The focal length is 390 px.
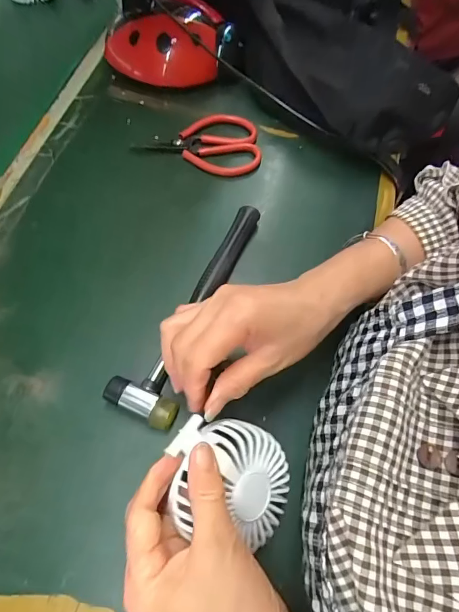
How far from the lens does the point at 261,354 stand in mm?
259

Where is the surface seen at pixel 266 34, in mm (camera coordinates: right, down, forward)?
(44, -315, 454)

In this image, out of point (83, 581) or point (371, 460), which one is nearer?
point (371, 460)

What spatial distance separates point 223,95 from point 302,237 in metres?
0.205

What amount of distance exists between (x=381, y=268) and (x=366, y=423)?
145 millimetres

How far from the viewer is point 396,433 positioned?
199 millimetres

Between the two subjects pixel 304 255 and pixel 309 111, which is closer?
pixel 309 111

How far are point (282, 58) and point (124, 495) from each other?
476 millimetres

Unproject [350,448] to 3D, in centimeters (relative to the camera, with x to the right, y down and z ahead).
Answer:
(6.3, 7.4, 19.9)

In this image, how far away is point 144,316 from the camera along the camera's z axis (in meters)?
0.412

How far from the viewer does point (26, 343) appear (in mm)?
362

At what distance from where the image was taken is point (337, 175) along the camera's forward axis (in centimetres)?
46.0

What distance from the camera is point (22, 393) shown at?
331mm

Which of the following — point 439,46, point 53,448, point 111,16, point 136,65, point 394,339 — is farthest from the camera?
point 439,46

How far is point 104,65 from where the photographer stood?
1.681ft

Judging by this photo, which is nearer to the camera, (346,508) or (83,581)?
(346,508)

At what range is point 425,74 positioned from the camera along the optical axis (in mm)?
443

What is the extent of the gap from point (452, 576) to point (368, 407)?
81 millimetres

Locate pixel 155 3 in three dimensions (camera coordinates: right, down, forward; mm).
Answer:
(-90, -372, 483)

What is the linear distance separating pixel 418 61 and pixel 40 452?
1.831ft

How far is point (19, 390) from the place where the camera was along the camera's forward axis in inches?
13.04

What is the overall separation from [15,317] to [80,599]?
241 mm

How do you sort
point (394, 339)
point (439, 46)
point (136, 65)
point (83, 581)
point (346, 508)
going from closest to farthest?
point (346, 508)
point (394, 339)
point (83, 581)
point (136, 65)
point (439, 46)
